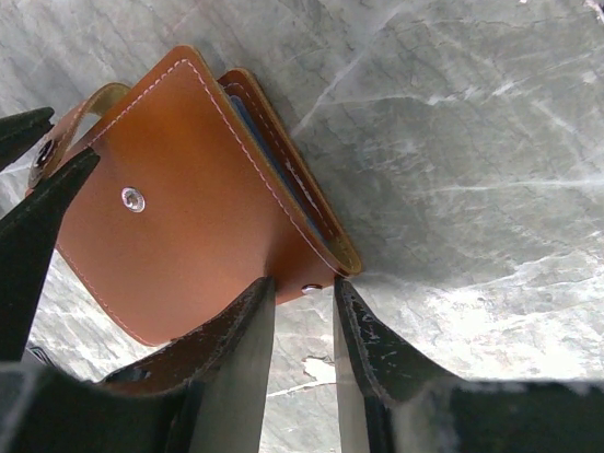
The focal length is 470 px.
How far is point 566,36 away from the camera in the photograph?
0.330ft

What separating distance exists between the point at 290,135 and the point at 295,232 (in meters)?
0.029

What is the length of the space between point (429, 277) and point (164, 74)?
9.5cm

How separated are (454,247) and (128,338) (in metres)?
0.165

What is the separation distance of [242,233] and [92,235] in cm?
6.2

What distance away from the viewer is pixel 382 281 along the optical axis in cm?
15.0

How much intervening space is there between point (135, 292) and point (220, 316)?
8.1cm

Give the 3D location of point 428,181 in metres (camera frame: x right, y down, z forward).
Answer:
(0.035, -0.012, 0.129)

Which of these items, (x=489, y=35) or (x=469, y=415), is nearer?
(x=469, y=415)

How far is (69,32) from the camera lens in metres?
0.161

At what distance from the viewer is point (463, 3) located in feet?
0.350

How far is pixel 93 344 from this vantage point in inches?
9.64

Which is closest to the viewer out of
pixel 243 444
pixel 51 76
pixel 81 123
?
pixel 243 444

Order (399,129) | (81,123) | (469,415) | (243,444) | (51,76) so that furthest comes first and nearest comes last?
1. (51,76)
2. (81,123)
3. (399,129)
4. (243,444)
5. (469,415)

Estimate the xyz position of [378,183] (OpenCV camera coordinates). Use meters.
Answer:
(0.022, -0.012, 0.136)

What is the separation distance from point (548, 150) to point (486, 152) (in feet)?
0.048

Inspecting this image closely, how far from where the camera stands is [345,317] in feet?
0.356

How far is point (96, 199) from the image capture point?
6.33 inches

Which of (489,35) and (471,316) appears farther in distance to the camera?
(471,316)

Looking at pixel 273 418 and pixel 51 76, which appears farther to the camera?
pixel 273 418

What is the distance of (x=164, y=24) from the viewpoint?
144 millimetres

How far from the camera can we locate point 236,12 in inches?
5.20

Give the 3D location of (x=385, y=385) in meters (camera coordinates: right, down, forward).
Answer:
(0.013, 0.024, 0.070)
